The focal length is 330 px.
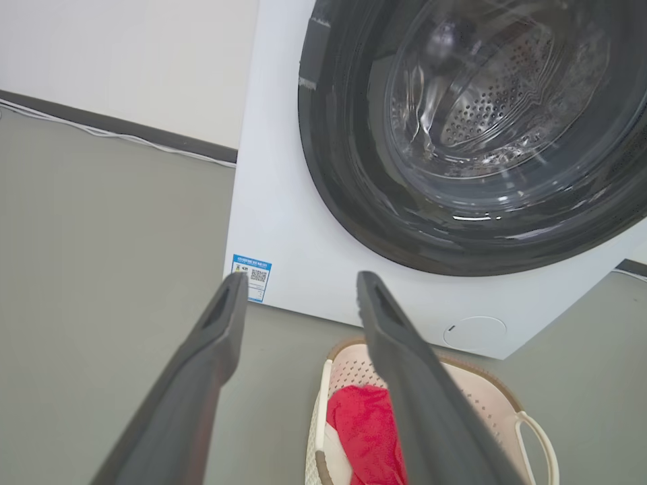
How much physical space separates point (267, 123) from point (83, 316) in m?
0.449

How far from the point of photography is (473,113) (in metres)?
0.424

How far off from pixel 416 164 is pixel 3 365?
0.658 m

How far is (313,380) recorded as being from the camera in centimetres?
55.2

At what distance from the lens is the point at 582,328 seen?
2.683ft

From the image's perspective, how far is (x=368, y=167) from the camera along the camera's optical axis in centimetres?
42.3

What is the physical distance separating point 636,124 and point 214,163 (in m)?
0.884

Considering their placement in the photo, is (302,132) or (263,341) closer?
(302,132)

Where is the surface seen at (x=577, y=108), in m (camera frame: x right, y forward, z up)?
(0.322, 0.411, 0.169)

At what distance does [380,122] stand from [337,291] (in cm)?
28.3

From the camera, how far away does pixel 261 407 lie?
50.2 centimetres

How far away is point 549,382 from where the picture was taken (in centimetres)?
67.6

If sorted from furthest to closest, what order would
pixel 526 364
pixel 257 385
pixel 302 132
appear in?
pixel 526 364 > pixel 257 385 > pixel 302 132

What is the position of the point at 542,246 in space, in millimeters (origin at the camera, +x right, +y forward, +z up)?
(305, 465, -5)

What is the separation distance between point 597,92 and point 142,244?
2.575ft

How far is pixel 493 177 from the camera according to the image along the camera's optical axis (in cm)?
45.9

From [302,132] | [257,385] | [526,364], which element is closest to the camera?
[302,132]

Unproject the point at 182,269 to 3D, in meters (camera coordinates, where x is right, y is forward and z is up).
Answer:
(-0.282, 0.643, -0.054)

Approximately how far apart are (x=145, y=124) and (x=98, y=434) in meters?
0.786

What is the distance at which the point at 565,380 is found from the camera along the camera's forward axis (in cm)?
69.0

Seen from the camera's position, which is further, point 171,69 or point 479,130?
point 171,69

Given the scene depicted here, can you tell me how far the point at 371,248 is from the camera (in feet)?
1.541

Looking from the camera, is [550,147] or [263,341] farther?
[263,341]
